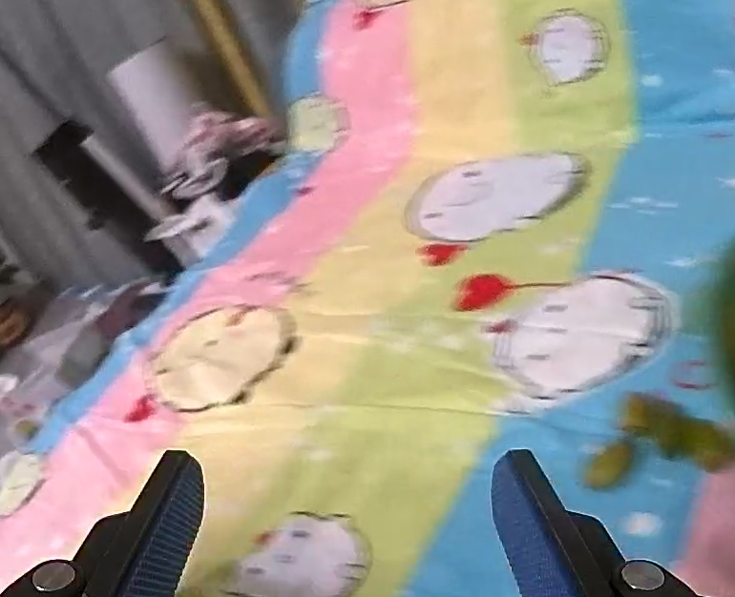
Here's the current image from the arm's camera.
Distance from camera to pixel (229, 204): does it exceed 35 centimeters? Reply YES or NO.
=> YES.
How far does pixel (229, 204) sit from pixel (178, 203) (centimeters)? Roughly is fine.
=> 8 centimeters.
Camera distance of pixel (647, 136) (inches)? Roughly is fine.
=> 19 inches.
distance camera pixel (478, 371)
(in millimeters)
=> 354 millimeters.
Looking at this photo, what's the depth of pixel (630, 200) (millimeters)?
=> 424 millimeters.
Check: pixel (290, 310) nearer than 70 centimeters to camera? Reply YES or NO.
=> YES.
